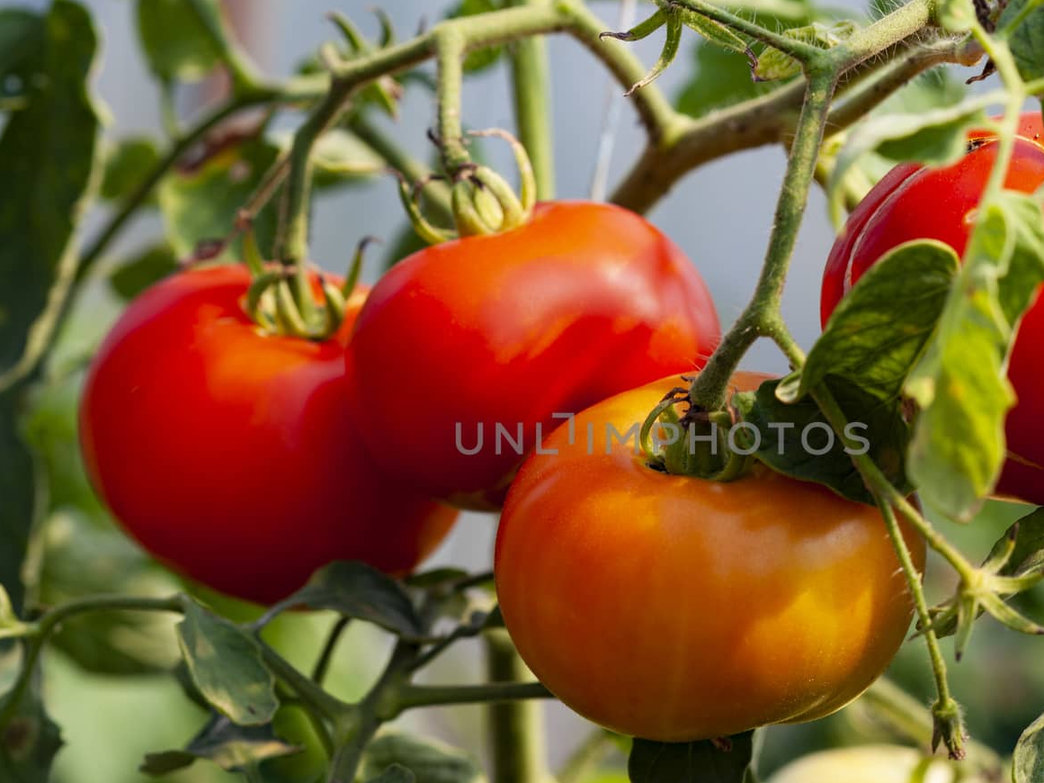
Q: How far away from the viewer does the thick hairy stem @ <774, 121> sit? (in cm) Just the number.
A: 47.2
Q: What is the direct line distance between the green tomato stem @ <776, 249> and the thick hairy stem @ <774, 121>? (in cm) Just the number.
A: 11.6
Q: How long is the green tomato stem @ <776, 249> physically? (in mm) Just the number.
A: 61
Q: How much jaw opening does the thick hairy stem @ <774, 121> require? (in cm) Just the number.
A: 1.1
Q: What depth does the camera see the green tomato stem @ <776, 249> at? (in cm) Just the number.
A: 36.3
